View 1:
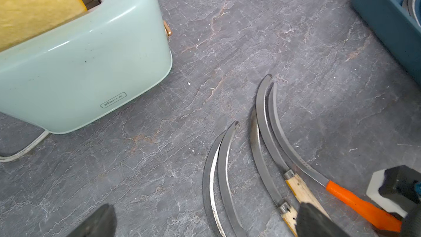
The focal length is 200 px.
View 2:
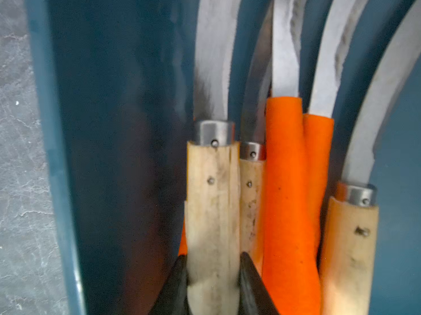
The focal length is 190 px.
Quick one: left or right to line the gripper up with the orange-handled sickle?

Right

